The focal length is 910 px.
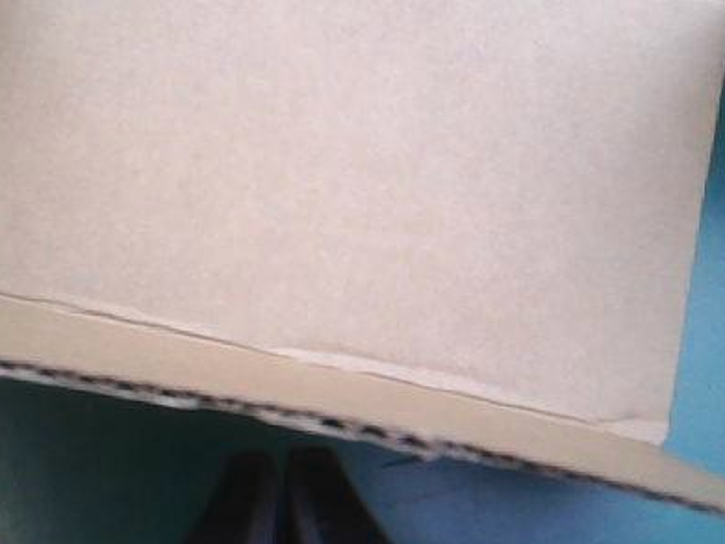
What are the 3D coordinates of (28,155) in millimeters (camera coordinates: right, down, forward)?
(-74, -26, 198)

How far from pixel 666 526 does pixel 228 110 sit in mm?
127

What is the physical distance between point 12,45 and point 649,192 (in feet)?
0.479

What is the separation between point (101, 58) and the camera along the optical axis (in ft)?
0.665

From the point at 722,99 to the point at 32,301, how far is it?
0.519 feet

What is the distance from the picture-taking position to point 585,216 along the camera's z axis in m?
0.208

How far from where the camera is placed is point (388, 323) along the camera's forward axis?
197mm

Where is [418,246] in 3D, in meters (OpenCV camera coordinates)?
(0.012, -0.006, 0.201)

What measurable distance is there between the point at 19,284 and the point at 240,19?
0.077 m

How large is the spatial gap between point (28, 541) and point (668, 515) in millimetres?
132

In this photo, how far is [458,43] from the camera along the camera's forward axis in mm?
210

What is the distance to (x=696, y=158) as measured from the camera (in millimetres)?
212

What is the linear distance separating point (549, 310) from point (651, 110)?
0.052m

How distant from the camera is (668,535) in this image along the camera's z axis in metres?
0.196

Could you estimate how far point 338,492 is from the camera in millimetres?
102

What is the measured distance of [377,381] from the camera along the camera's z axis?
18.6 centimetres

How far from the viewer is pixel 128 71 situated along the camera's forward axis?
0.665ft

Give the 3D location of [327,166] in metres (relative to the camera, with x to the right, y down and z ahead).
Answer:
(-0.008, -0.023, 0.202)
